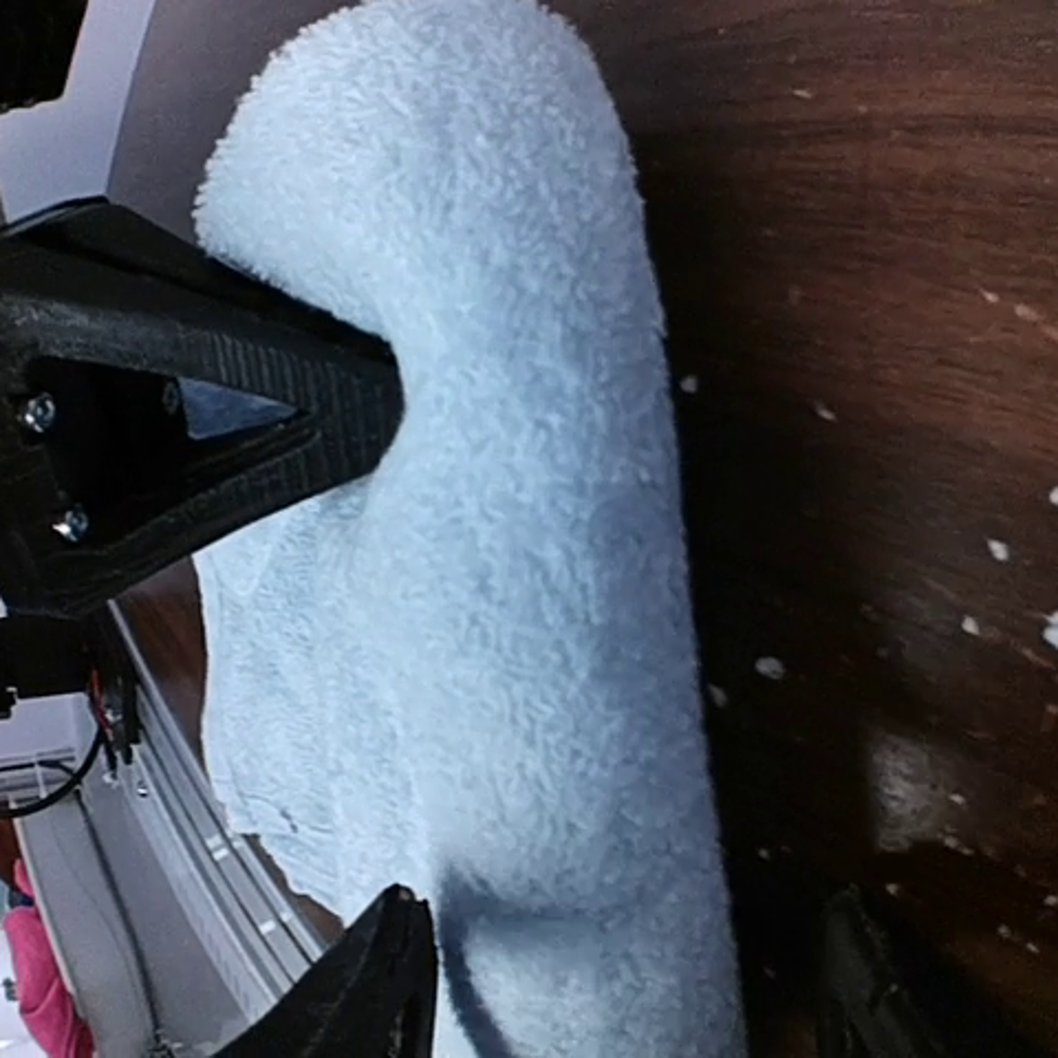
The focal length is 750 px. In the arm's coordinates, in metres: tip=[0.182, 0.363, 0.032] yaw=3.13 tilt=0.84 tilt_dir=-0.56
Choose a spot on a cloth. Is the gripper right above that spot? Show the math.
Cloth: at (455, 710)
Where the gripper would land: (622, 924)
Gap right in the picture ≈ -0.013 m
Gap up in the picture ≈ 0.032 m
Picture right, in the arm's axes = (cos(yaw), sin(yaw)) = (cos(3.13), sin(3.13)) = (-1.000, 0.012)
Picture up, in the arm's axes = (-sin(yaw), cos(yaw)) = (-0.012, -1.000)
Move = gap right × picture right + gap up × picture up = -0.013 × (-1.000, 0.012) + 0.032 × (-0.012, -1.000) = (0.013, -0.032) m
New position = tip + move = (0.182, 0.363) + (0.013, -0.032) = (0.195, 0.331) m
Distance to move = √(0.013² + (-0.032)²) = 0.035 m
Lined up (within 0.02 m)? 0.035 ≥ 0.02, so no
